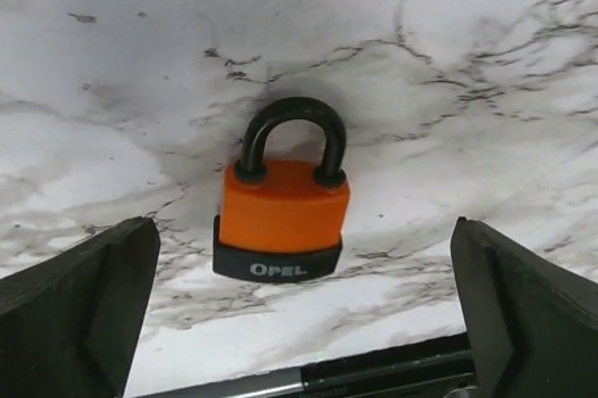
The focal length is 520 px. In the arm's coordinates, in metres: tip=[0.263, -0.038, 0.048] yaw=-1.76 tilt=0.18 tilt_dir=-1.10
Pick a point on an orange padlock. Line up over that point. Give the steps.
Orange padlock: at (284, 210)
Going straight down, the gripper lands at: (292, 147)
Error right in the picture ≈ -0.005 m
Error up in the picture ≈ -0.009 m
Picture right, in the arm's axes = (cos(yaw), sin(yaw)) = (cos(-1.76), sin(-1.76)) = (-0.188, -0.982)
Picture up, in the arm's axes = (-sin(yaw), cos(yaw)) = (0.982, -0.188)
Move = error right × picture right + error up × picture up = -0.005 × (-0.188, -0.982) + (-0.009) × (0.982, -0.188) = (-0.008, 0.007) m
New position = tip + move = (0.263, -0.038) + (-0.008, 0.007) = (0.255, -0.031) m
Length of the move = √((-0.008)² + 0.007²) = 0.011 m
Lined up before moving (within 0.02 m)? 0.011 < 0.02, so yes
